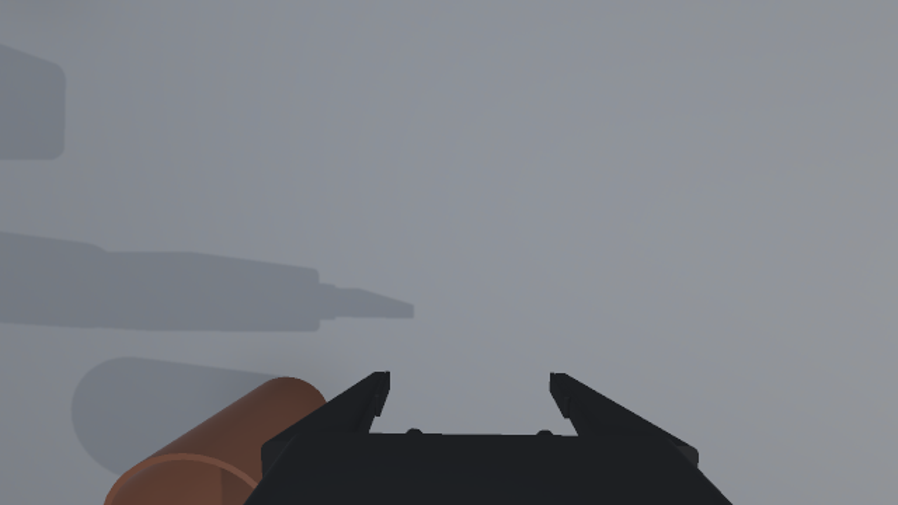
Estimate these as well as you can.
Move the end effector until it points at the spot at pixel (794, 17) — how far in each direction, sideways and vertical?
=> The lateral and vertical move bringing the gripper in line with the spot at pixel (794, 17) is 0.190 metres right and 0.184 metres up.
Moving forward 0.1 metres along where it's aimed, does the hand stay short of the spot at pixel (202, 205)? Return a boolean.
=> false
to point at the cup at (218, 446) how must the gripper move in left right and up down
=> Depth aside, aligning with the cup at (218, 446) needs a move of 0.111 metres left and 0.031 metres down.
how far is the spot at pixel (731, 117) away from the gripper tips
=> The distance separating the spot at pixel (731, 117) from the fingertips is 0.220 metres.
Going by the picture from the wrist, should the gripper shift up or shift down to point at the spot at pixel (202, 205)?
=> As shown by the wrist cam, the gripper reaches the spot at pixel (202, 205) in aim by moving up.
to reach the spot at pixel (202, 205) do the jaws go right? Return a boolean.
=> false
